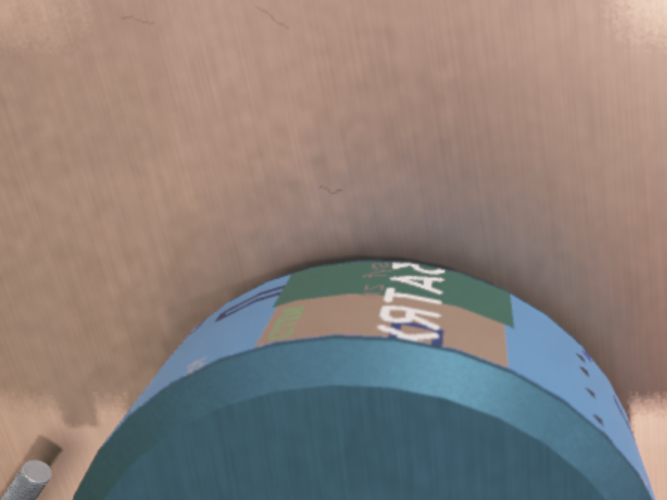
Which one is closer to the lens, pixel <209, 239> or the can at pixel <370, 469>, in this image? can at pixel <370, 469>
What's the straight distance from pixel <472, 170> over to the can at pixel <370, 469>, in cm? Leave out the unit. 4.7
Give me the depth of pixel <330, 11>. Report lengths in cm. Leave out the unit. 11.3
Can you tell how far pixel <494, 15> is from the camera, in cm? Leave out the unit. 11.0
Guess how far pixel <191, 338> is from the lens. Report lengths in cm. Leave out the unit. 12.2
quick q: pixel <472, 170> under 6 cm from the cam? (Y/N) N
